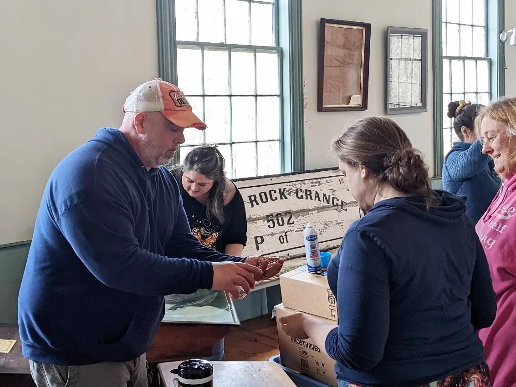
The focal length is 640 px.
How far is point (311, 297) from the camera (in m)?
3.02
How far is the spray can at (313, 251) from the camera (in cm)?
313.3
